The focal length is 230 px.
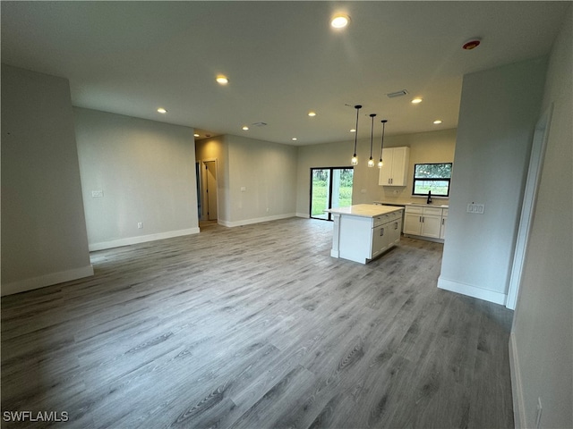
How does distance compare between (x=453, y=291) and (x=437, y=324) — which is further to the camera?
(x=453, y=291)

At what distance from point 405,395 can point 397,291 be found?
5.31 feet

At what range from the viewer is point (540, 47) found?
2.18m

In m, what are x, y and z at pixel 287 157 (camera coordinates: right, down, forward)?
(0.05, -2.15, 8.59)

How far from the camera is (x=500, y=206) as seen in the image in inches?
104

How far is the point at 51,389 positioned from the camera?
61.9 inches

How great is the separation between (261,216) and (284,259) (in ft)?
12.8

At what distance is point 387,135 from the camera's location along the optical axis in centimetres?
654

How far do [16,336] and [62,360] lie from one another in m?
0.72

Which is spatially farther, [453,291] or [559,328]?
[453,291]

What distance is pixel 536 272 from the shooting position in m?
1.58

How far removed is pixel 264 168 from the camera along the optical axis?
779cm

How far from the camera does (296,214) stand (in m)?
9.22

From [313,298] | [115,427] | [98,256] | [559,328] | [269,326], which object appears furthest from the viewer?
[98,256]

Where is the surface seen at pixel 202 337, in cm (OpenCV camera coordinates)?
(-78, 114, 211)

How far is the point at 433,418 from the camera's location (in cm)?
140

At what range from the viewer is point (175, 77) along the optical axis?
2.95m

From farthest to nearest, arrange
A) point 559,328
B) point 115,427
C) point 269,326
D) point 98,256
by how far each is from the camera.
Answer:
point 98,256
point 269,326
point 115,427
point 559,328

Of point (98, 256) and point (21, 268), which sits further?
point (98, 256)

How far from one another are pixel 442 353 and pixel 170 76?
4.23 m

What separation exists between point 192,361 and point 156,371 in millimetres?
259

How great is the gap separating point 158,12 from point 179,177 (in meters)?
4.34

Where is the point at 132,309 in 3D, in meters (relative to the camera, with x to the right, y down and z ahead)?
(-1.73, 1.07, 2.54)
